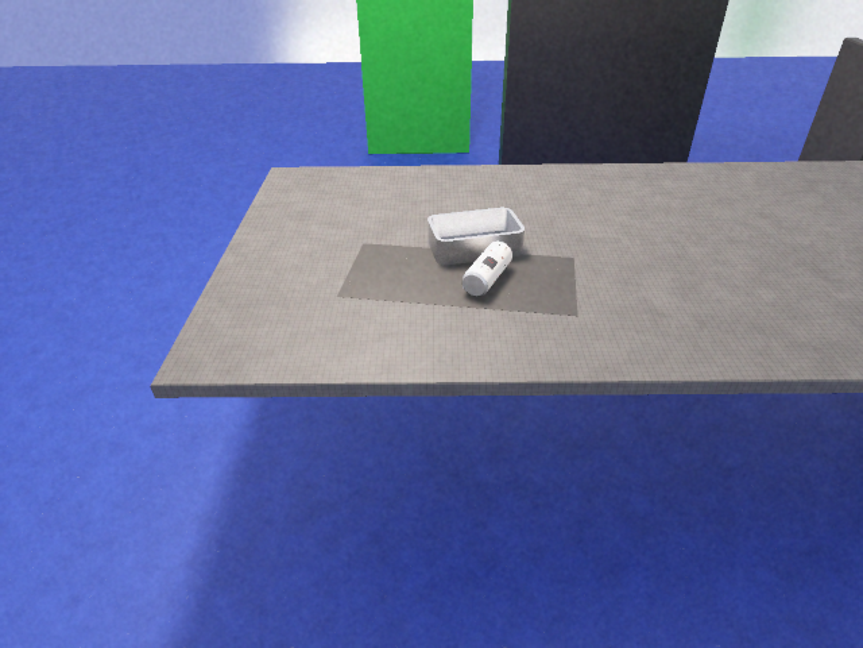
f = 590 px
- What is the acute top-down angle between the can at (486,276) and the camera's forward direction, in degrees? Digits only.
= 28
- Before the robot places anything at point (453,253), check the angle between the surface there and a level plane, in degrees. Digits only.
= 90
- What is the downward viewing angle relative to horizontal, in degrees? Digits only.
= 37
